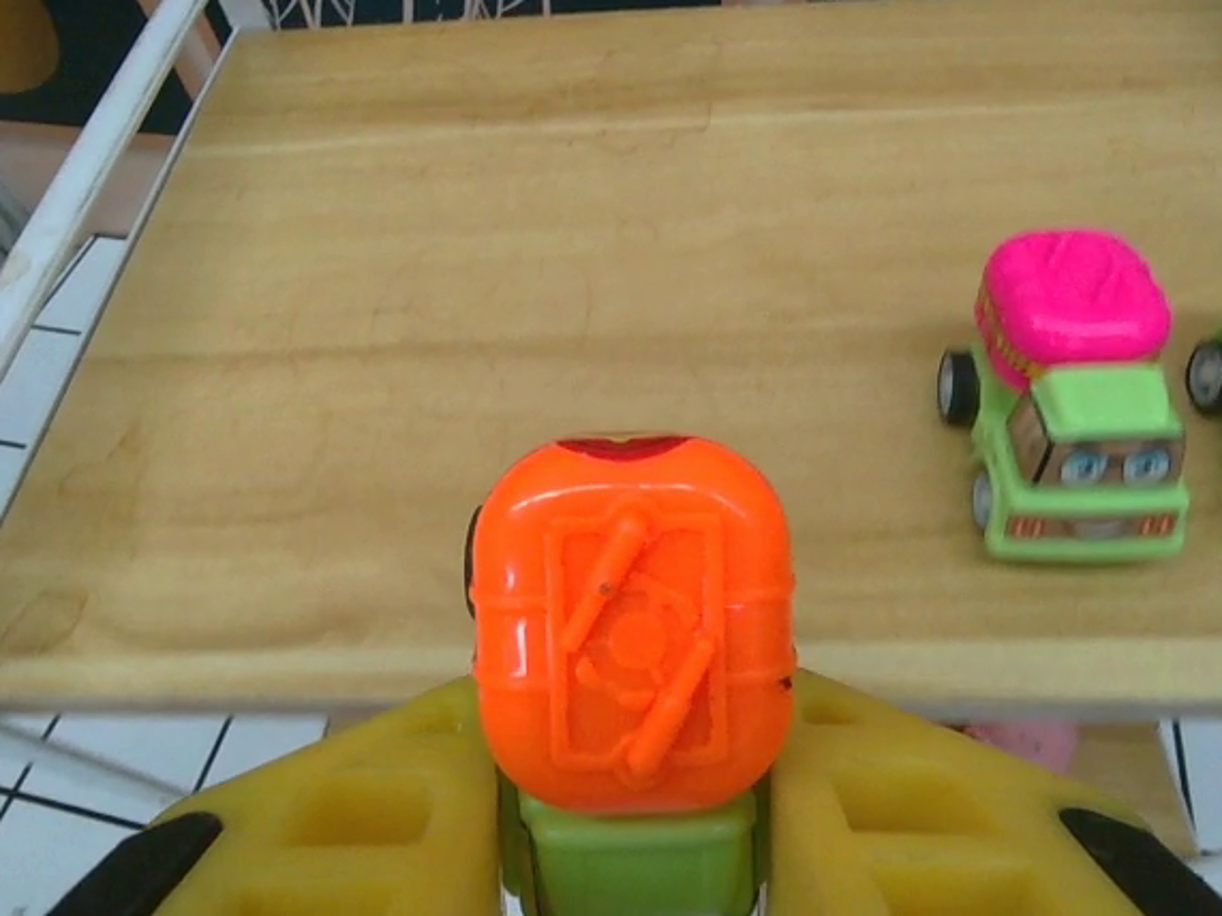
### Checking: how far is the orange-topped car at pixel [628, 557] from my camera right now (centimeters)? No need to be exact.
6

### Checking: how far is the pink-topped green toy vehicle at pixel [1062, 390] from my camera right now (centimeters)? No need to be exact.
13

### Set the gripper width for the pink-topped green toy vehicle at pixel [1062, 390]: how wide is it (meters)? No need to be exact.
0.04

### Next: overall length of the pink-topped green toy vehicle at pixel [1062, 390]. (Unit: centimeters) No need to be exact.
5

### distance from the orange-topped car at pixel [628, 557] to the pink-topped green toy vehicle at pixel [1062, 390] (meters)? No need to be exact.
0.10

